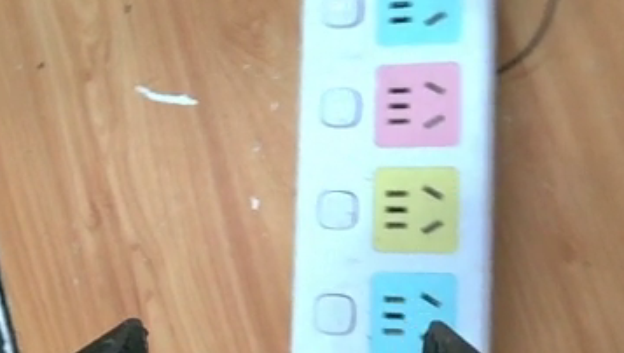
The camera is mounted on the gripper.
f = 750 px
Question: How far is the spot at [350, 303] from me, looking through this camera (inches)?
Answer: 11.7

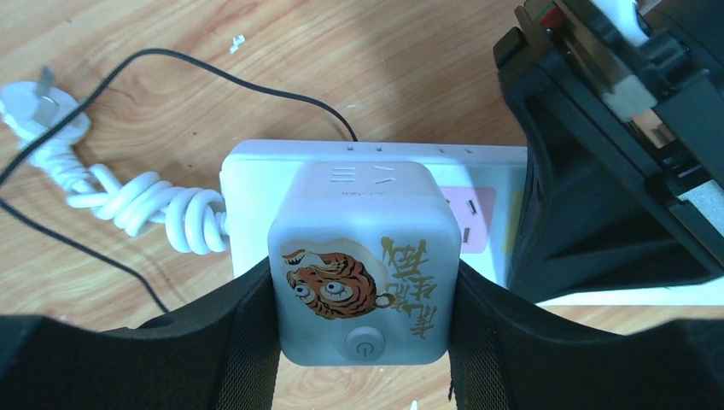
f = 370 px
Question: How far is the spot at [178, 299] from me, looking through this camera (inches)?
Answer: 8.1

